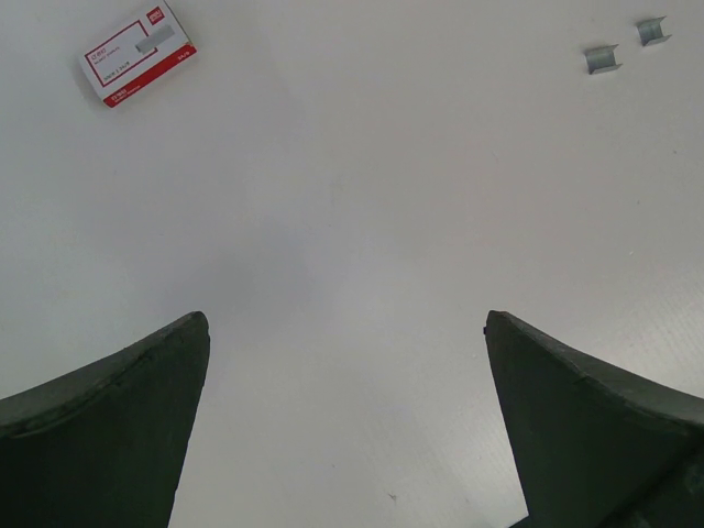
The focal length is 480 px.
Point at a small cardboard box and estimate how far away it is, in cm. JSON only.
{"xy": [146, 46], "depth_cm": 30.0}
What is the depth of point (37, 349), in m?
0.31
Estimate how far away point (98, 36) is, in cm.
31.8
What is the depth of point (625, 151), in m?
0.29
